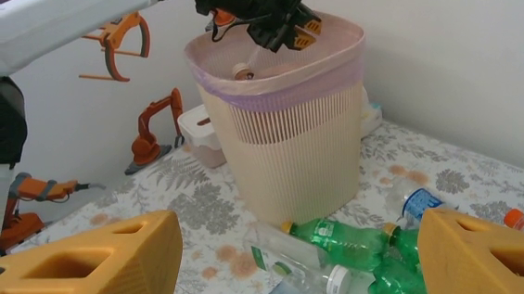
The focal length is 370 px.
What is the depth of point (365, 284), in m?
0.51
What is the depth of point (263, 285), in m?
0.53
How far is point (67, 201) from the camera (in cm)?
78.0
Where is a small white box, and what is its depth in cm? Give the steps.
Location: (195, 122)
Edge pixels: (189, 110), (212, 167)
Size in the image = √((212 - 189)² + (167 - 110)²) = 61 px
Physical size ≈ 14.1 cm
Depth = focal length × physical size / size in the image = 370 × 14.1 / 61 = 85.5 cm
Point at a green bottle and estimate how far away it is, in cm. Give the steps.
Location: (353, 248)
Edge pixels: (287, 233), (383, 252)
Size in the image = √((383 - 287)² + (252 - 233)²) = 98 px
Physical size ≈ 14.4 cm
Depth = focal length × physical size / size in the image = 370 × 14.4 / 98 = 54.4 cm
